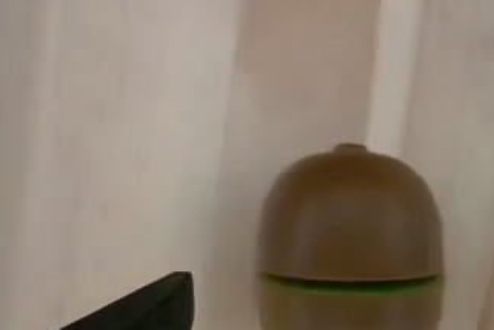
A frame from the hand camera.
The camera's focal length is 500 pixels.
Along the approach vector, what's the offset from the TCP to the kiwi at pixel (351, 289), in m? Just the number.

0.005

